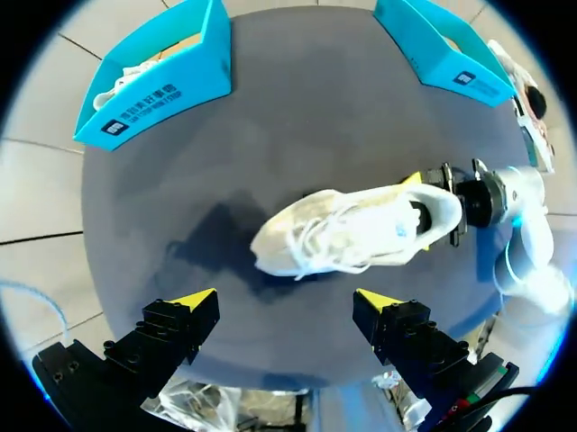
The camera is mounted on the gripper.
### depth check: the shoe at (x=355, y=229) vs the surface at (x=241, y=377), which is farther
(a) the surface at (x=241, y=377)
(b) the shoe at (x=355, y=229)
a

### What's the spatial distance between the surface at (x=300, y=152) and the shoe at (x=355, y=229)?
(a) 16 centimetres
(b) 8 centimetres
a

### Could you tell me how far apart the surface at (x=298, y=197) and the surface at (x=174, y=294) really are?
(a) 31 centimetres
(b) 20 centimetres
a

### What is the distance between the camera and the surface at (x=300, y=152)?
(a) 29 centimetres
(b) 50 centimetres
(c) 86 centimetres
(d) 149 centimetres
a

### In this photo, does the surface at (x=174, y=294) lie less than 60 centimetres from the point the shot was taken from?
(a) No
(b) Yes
b

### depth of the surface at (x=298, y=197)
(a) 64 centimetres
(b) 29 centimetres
b

